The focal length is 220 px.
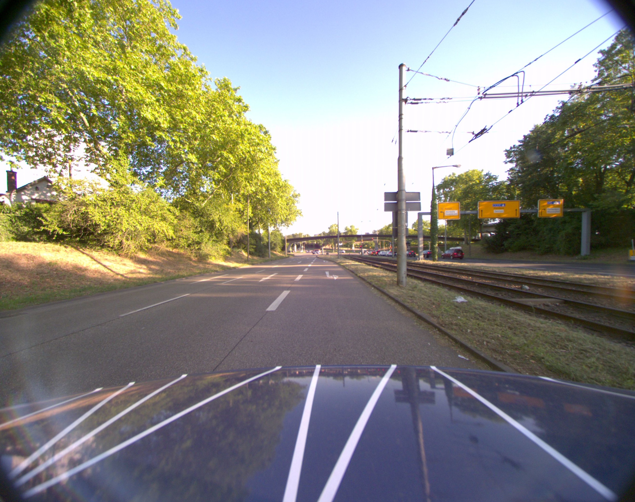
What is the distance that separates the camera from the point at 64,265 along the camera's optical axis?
11907 mm

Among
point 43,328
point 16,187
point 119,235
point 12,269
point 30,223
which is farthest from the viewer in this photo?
point 16,187

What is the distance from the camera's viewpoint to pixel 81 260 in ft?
43.2

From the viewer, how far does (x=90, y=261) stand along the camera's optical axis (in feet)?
43.8

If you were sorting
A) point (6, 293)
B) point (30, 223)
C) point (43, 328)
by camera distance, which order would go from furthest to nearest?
point (30, 223) → point (6, 293) → point (43, 328)

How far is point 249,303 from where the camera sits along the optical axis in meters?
7.44

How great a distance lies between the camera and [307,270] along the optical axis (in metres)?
18.8

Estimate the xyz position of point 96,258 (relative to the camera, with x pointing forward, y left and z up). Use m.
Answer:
(14.11, 14.07, -0.32)

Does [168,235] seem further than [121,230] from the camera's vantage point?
Yes

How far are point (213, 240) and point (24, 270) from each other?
1618cm

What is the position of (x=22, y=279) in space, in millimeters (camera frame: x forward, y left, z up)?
(9556, 12702, -1095)

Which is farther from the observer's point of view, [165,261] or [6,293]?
[165,261]

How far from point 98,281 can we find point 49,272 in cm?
180

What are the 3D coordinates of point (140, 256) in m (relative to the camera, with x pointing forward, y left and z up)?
(17.08, 13.62, -0.23)

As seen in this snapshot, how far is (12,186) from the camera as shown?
20447 millimetres

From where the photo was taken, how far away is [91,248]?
49.3 feet

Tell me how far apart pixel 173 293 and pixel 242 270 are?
36.9 feet

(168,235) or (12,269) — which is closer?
(12,269)

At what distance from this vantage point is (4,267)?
9.84 meters

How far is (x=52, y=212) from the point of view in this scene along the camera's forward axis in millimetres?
15428

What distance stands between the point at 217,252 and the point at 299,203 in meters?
46.9

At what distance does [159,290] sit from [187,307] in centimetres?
502

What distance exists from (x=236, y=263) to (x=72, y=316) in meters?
22.1
